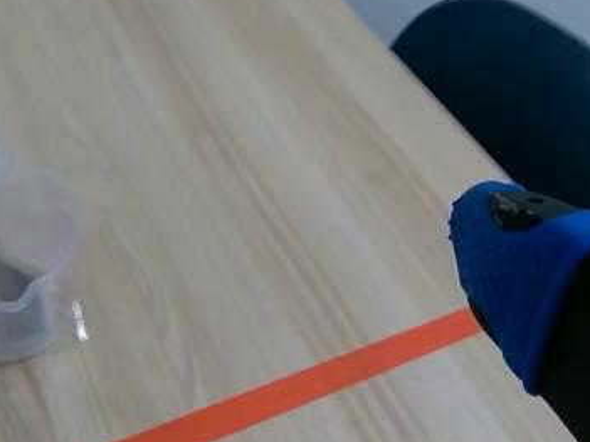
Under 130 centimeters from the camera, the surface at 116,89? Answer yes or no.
Yes.
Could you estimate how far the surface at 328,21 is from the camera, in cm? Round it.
66 centimeters.
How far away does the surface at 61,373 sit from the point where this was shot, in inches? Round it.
15 inches.
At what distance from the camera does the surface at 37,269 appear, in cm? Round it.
42 centimeters.
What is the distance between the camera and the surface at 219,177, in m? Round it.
0.50 meters.
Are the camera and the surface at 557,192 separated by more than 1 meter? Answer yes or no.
No.
